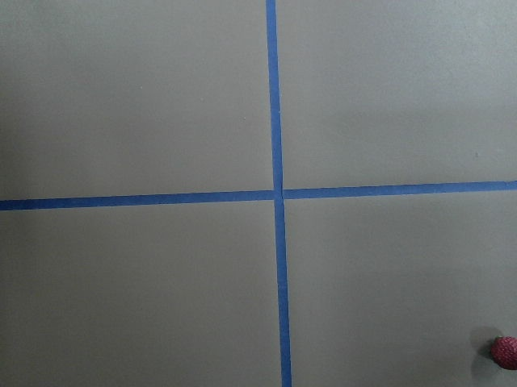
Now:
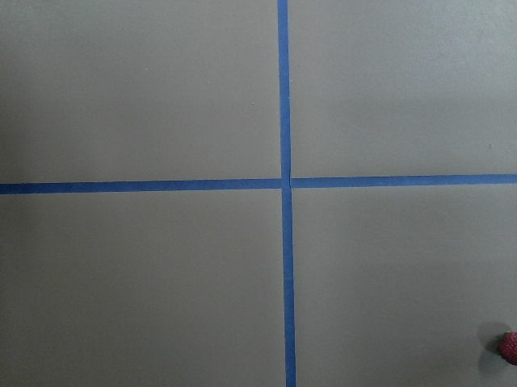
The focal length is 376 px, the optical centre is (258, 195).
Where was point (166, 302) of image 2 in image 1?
[164, 313]
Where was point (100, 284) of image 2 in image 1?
[100, 296]
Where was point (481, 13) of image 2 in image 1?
[465, 26]
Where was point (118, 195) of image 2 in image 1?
[116, 209]
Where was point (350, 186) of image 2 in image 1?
[341, 196]
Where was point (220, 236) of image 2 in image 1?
[216, 247]
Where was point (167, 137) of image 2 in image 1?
[163, 152]
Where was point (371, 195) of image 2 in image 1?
[361, 204]
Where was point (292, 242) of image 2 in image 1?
[286, 251]
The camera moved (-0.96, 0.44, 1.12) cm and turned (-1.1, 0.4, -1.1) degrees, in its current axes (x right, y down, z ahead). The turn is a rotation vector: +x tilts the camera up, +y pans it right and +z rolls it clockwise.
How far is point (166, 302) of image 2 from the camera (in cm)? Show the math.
Match in image 1: (164, 313)
Lens distortion: small
With the camera's turn undone = (164, 313) rotated by (1.1, -0.4, 1.1) degrees = (160, 303)
Parallax in x = 160 - 166 = -6 px, too small to triangulate
Depth by eye ~ 36.5 cm
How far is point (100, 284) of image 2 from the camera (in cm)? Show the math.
Match in image 1: (100, 296)
Lens distortion: small
With the camera's turn undone = (100, 296) rotated by (1.1, -0.4, 1.1) degrees = (96, 286)
Parallax in x = 96 - 100 = -4 px, too small to triangulate
Depth by eye ~ 36.4 cm
